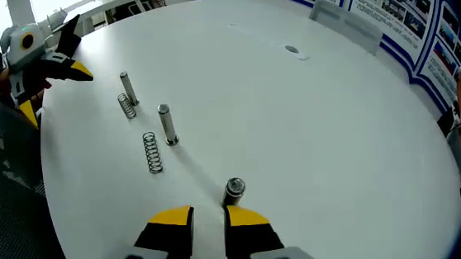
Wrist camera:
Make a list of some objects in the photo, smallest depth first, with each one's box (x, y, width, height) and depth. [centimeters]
1. metal cylinder: [221, 177, 24, 29], 12.0 cm
2. metal spring: [143, 132, 20, 42], 20.1 cm
3. metal cylinder: [158, 104, 20, 42], 20.4 cm
4. metal cylinder: [120, 72, 19, 34], 21.2 cm
5. metal spring: [117, 93, 19, 26], 23.9 cm
6. white chair: [92, 12, 15, 16], 298.7 cm

